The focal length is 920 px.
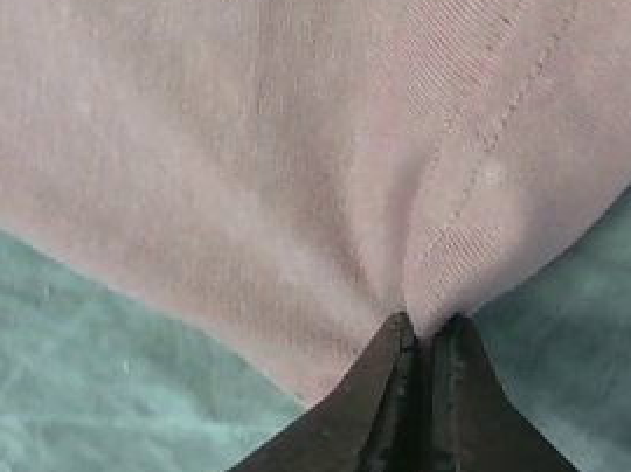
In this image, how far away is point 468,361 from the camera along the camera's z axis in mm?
119

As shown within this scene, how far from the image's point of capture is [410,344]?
0.13m

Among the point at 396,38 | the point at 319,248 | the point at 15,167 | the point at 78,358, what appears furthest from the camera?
the point at 78,358

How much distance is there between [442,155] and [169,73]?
45mm

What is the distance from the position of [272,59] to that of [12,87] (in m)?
0.05

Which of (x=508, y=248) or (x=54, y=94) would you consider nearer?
(x=508, y=248)

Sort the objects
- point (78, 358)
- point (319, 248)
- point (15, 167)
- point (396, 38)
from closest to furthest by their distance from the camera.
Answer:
point (396, 38)
point (319, 248)
point (15, 167)
point (78, 358)

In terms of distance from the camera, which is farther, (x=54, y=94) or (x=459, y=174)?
(x=54, y=94)

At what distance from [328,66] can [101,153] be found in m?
0.05

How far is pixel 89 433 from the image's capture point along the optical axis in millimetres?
208

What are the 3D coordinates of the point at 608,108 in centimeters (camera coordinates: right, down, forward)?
(3.9, -1.7, 11.7)

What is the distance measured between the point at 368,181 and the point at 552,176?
0.03m

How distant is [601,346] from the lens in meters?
0.14

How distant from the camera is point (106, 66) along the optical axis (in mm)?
150

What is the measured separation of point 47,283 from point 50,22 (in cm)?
5.8

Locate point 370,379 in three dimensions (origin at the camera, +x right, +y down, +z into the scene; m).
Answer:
(0.007, 0.017, 0.113)

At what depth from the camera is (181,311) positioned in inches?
6.75

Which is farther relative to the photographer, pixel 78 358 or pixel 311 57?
pixel 78 358

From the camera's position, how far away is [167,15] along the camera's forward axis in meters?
0.14

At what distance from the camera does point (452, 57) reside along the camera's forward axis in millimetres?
123

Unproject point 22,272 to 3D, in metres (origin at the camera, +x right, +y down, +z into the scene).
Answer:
(-0.057, 0.007, 0.191)

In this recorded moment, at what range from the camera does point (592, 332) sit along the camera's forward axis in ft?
0.46

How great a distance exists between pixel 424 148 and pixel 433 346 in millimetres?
28
